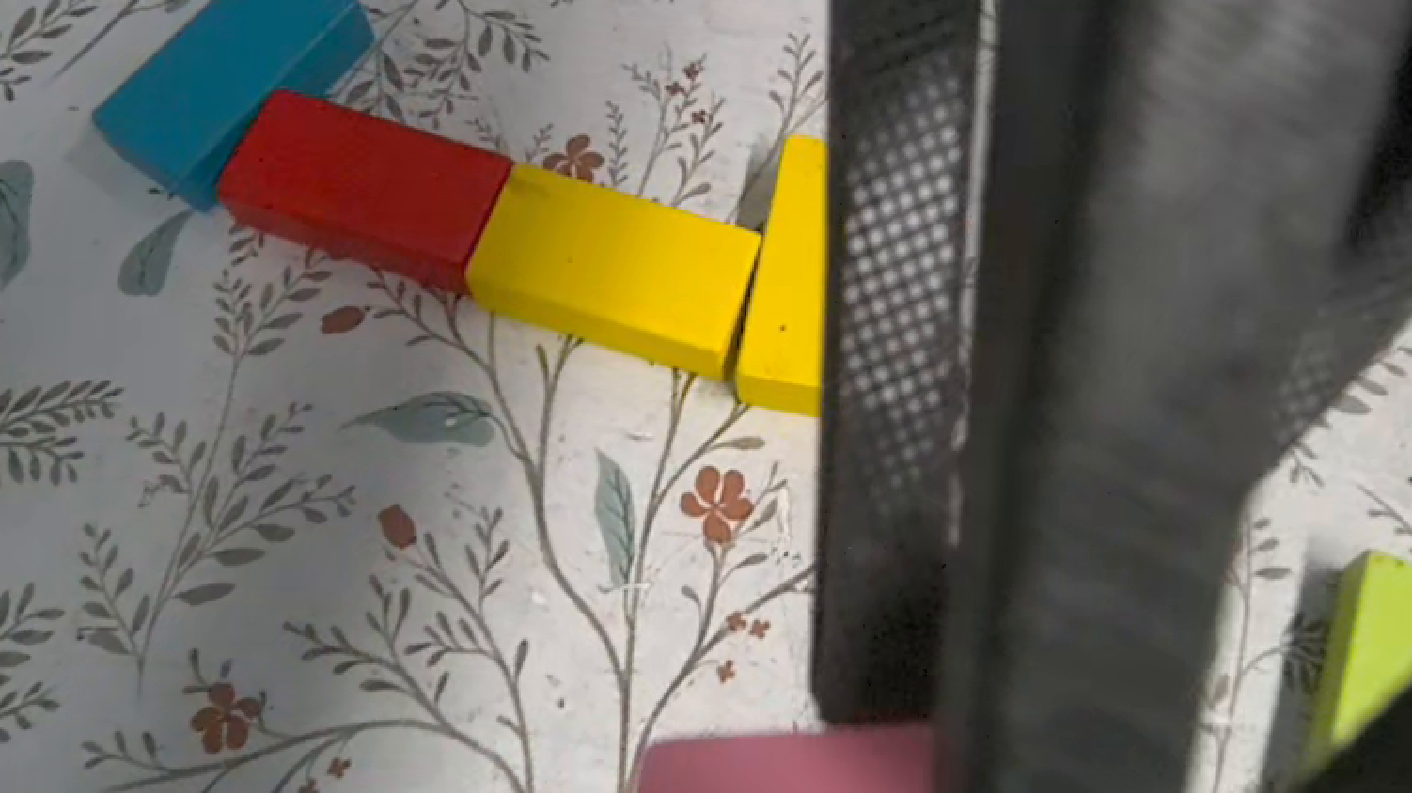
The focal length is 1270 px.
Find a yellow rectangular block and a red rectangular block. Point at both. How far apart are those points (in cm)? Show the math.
Yellow rectangular block: pixel (613, 267), depth ≈ 28.3 cm
Red rectangular block: pixel (367, 177), depth ≈ 28.9 cm
Difference across the image ≈ 6.1 cm
Depth difference = 28.9 - 28.3 = 0.6 cm
Straight-line distance = sqrt(difference across the image^2 + depth difference^2) = sqrt(6.1^2 + 0.6^2) = 6.1 cm
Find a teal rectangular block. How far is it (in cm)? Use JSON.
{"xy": [228, 79], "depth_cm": 29.8}
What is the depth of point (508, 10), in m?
0.33
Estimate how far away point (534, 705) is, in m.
0.26
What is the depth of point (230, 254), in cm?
29.7
